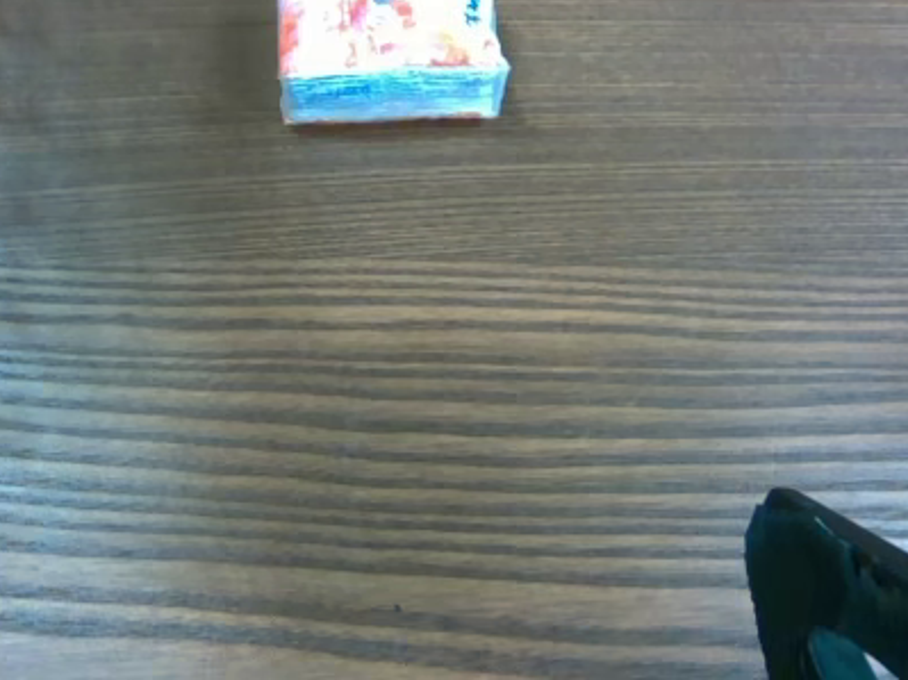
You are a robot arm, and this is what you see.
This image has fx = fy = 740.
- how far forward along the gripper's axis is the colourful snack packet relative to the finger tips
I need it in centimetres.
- roughly 17.8 centimeters
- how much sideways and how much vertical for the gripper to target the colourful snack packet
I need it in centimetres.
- 0.4 centimeters to the right / 3.8 centimeters up
